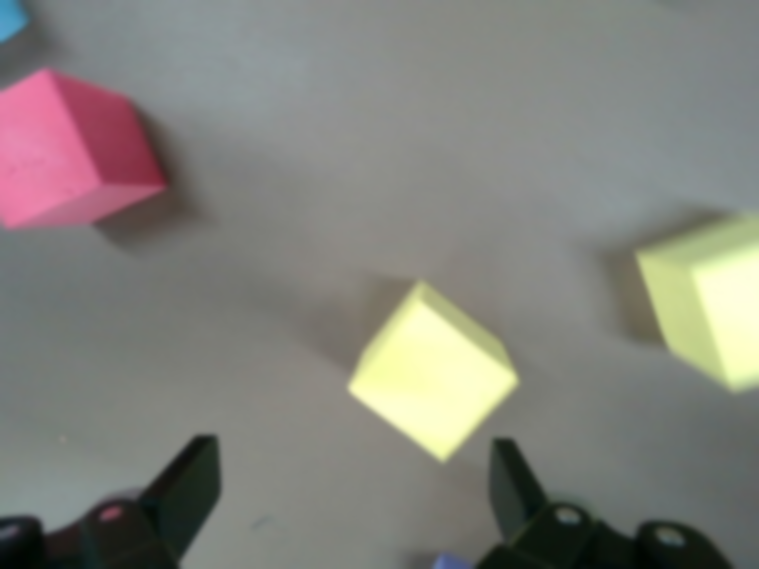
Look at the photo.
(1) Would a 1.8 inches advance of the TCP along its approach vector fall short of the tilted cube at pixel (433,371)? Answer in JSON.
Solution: {"answer": true}
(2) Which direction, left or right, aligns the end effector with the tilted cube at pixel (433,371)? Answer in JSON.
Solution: {"answer": "right"}
